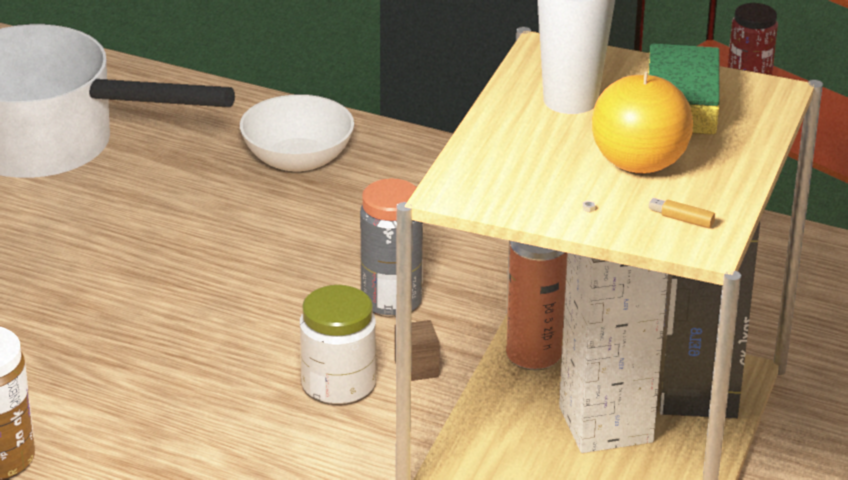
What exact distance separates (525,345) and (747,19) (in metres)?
1.670

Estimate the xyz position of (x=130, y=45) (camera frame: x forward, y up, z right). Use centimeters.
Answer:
(443.4, 38.9, -58.8)

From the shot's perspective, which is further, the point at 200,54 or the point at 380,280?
the point at 200,54

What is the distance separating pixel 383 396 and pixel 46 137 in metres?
0.527

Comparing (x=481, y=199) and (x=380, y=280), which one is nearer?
(x=481, y=199)

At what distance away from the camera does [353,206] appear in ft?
7.672

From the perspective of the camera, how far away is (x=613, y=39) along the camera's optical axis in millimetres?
3913

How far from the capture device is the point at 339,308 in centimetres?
202.6

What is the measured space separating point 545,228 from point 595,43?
193 mm

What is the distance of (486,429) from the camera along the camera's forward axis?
2.016 m

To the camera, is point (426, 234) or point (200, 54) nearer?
point (426, 234)

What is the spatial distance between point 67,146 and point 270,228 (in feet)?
0.818

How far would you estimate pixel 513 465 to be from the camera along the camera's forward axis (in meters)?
1.974

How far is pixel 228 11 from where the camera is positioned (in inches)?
179.36

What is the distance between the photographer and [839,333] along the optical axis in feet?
7.090

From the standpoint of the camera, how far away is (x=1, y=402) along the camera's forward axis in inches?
75.45

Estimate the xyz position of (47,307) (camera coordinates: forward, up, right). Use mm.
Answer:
(2184, -67, -371)

